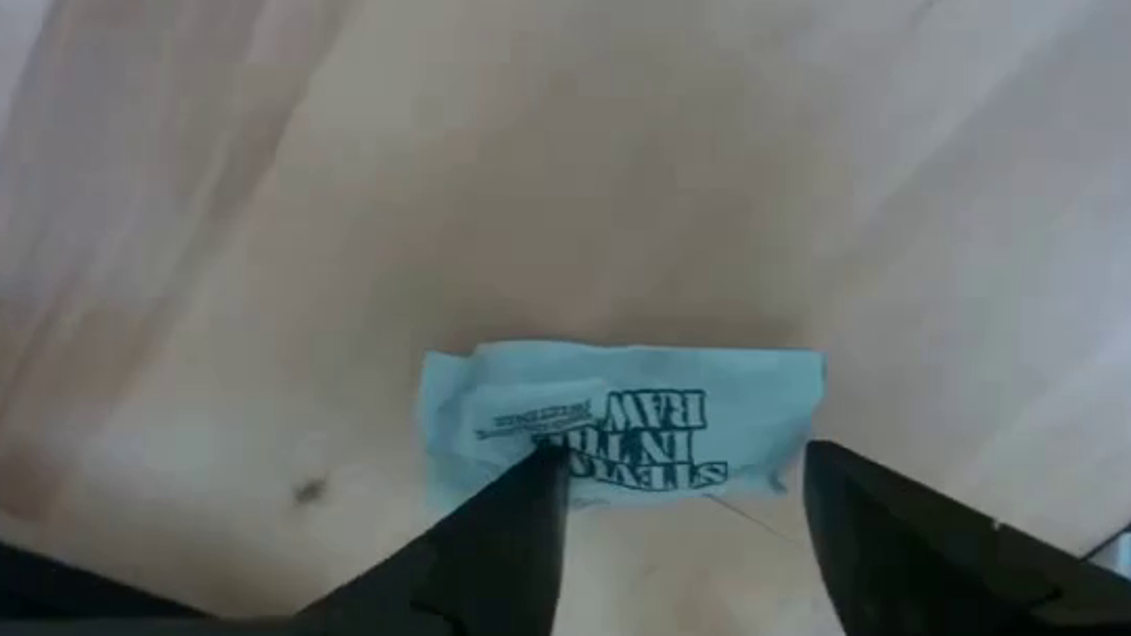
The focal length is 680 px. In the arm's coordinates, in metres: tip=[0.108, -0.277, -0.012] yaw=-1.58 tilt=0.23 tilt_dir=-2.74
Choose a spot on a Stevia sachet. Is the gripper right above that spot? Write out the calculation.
Stevia sachet: at (615, 419)
Going straight down, the gripper lands at: (678, 464)
Offset right in the image ≈ -0.010 m
Offset up in the image ≈ 0.010 m
Image right, in the arm's axes = (cos(yaw), sin(yaw)) = (cos(-1.58), sin(-1.58)) = (-0.009, -1.000)
Image up, in the arm's axes = (-sin(yaw), cos(yaw)) = (1.000, -0.009)
Move = offset right · image right + offset up · image up = -0.010 · (-0.009, -1.000) + 0.010 · (1.000, -0.009) = (0.010, 0.010) m
Target = tip + move = (0.108, -0.277) + (0.010, 0.010) = (0.118, -0.267) m
Distance to move = √(0.010² + 0.010²) = 0.014 m
Lined up (within 0.02 m)? 0.014 < 0.02, so yes
